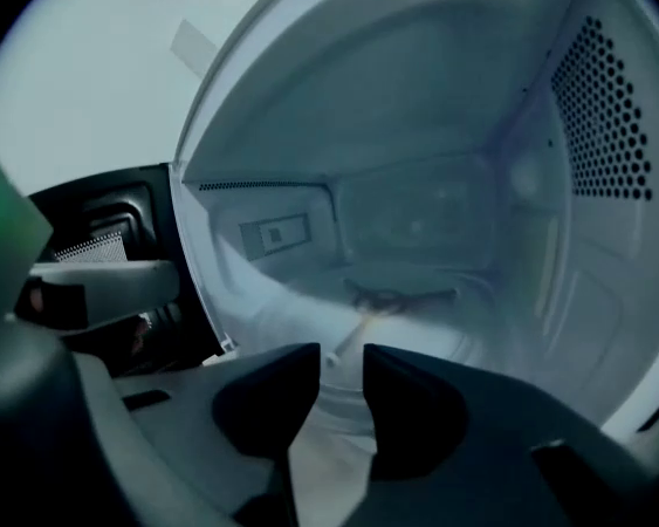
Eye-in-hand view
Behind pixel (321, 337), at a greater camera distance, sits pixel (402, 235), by 12.8 cm.
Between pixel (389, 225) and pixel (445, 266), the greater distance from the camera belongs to pixel (389, 225).
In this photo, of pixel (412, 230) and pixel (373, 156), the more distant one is pixel (412, 230).
